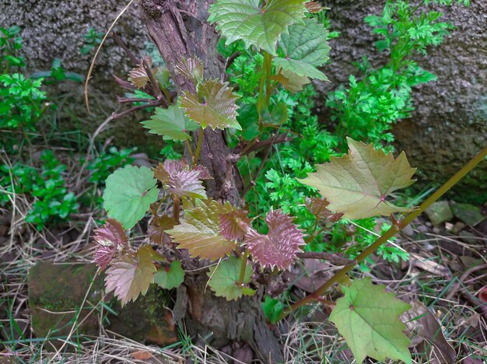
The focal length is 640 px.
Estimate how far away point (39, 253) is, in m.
1.008
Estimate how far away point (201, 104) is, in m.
0.644
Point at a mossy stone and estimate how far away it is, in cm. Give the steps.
Location: (71, 294)
Edge pixels: (29, 291), (173, 325)
Size in the image = sqrt((173 - 29)^2 + (325 - 291)^2) = 148 px
Physical size ≈ 20.3 cm
Depth = focal length * physical size / size in the image = 640 * 20.3 / 148 = 87.8 cm
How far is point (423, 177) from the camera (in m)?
1.087
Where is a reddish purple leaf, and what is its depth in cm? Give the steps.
Location: (275, 241)
Edge pixels: (258, 261), (292, 218)
Size in the image = sqrt((292 - 258)^2 + (261 - 218)^2) = 55 px
Physical size ≈ 5.5 cm
Depth = focal length * physical size / size in the image = 640 * 5.5 / 55 = 64.0 cm
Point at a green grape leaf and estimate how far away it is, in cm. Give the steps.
Location: (362, 181)
Edge pixels: (298, 180), (413, 180)
Size in the image = 413 - 298 = 115 px
Physical size ≈ 11.5 cm
Depth = focal length * physical size / size in the image = 640 * 11.5 / 115 = 64.0 cm
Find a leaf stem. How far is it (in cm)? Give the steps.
Location: (198, 146)
Edge pixels: (194, 165), (202, 127)
Size in the image = sqrt((202 - 194)^2 + (165 - 127)^2) = 39 px
Physical size ≈ 4.1 cm
Depth = focal length * physical size / size in the image = 640 * 4.1 / 39 = 67.3 cm
